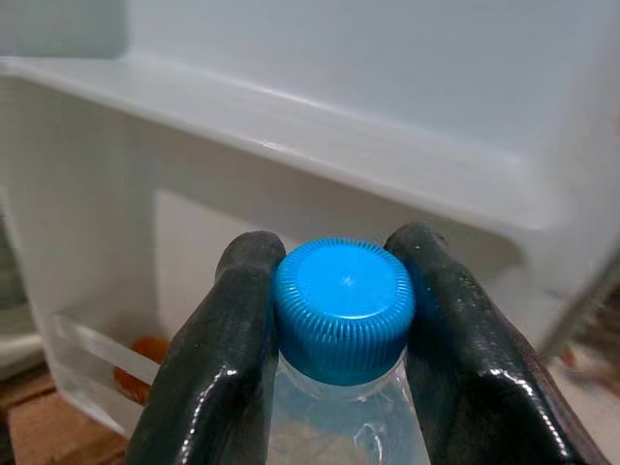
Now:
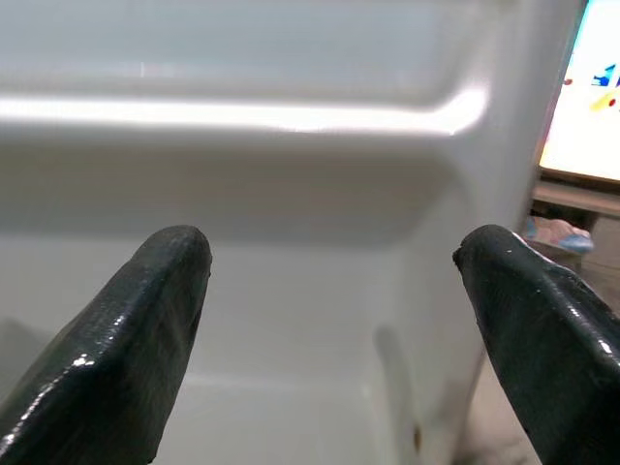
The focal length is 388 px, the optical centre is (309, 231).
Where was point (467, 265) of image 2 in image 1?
on the gripper
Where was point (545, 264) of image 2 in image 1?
on the gripper
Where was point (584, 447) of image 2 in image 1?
on the gripper
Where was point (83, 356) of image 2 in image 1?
on the gripper
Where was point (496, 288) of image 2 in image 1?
on the gripper
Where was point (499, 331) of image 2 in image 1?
on the gripper
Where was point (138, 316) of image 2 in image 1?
on the gripper
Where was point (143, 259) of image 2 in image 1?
on the gripper
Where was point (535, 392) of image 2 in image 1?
on the gripper
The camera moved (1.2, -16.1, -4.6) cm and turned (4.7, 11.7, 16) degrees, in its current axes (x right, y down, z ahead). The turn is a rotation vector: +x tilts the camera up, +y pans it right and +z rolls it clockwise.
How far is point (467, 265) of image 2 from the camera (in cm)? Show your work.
In image 1: it moves with the camera, so can't triangulate
Depth: about 9.7 cm
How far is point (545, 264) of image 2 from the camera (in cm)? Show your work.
In image 1: it moves with the camera, so can't triangulate
Depth: about 7.5 cm
